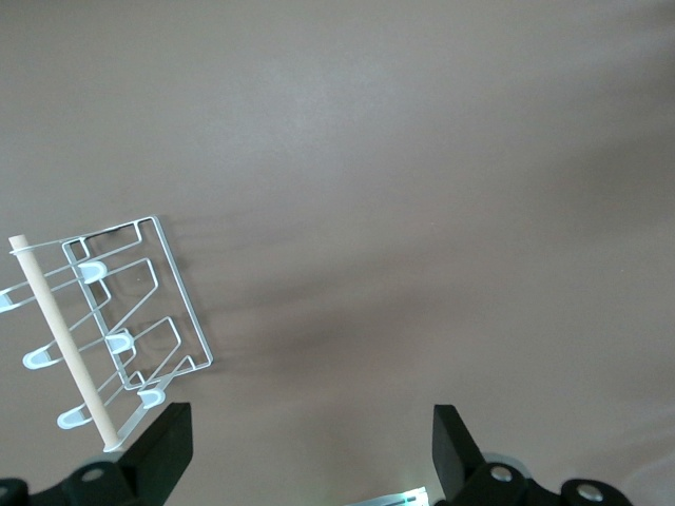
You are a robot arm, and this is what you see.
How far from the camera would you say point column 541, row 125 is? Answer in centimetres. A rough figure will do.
Maybe 56 cm.
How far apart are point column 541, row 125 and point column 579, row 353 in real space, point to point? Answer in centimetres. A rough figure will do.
About 35 cm.
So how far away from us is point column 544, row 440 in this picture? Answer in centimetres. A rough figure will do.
Estimated at 65 cm.
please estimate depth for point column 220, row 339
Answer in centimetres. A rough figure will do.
That's 59 cm.
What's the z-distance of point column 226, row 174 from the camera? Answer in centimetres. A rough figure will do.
Maybe 55 cm.
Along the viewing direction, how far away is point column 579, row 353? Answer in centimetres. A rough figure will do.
I'd estimate 62 cm.
